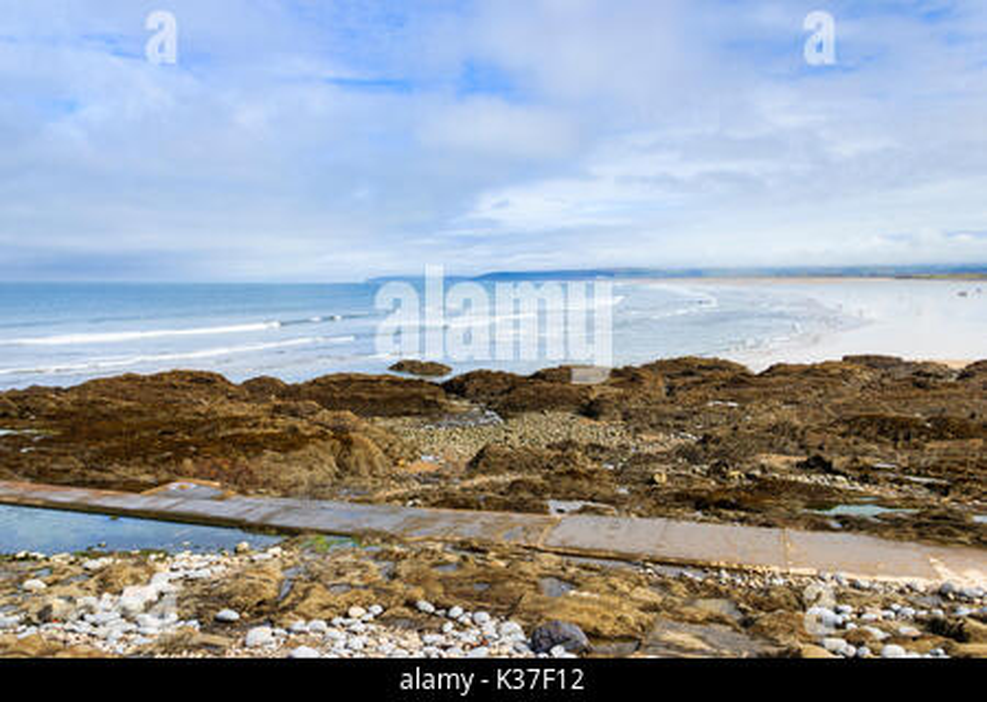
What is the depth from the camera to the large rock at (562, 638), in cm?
453.1
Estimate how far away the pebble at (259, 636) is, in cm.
462.7
